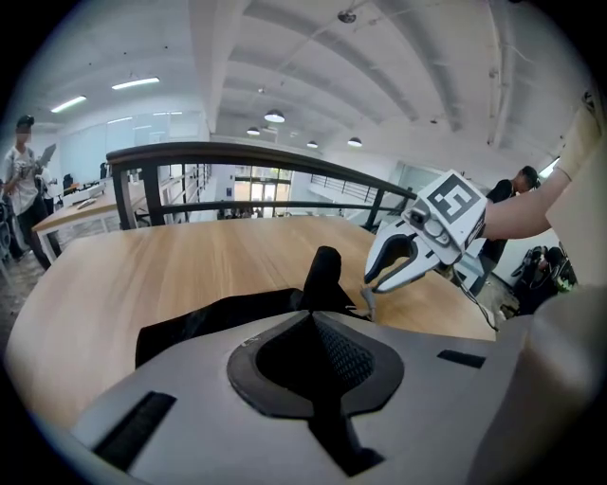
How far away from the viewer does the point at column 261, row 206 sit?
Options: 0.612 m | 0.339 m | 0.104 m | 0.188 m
0.612 m
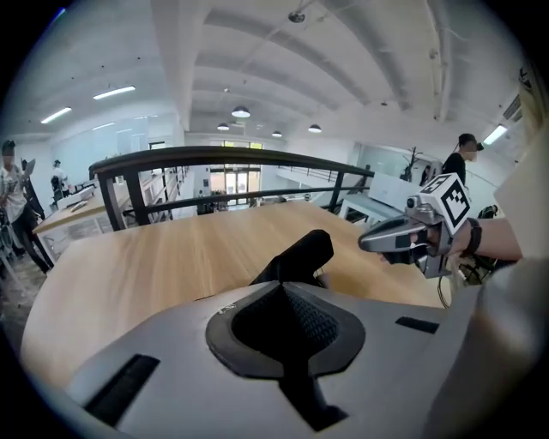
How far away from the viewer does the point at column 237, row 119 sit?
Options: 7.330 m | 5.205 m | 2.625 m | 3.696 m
5.205 m
